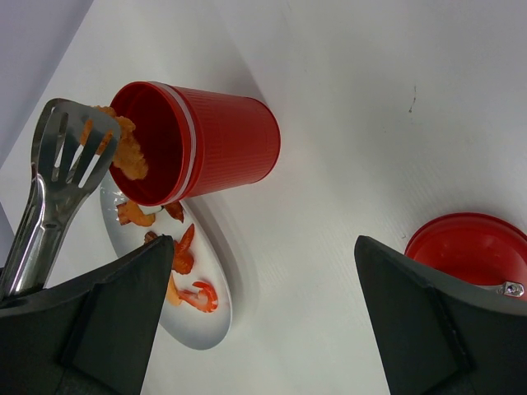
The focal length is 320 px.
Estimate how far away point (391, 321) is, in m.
0.108
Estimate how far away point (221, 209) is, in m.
0.435
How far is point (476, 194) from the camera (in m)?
0.279
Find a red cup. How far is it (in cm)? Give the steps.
Pixel: (207, 141)
Edge pixels: (194, 195), (196, 90)
Span in pixels = sqrt((196 - 194)**2 + (195 - 90)**2) = 105 px
Physical span ~ 9.0 cm
Distance = focal length * physical span / span in pixels = 320 * 9.0 / 105 = 27.4 cm
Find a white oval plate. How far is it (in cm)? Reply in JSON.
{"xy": [200, 331], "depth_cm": 47.5}
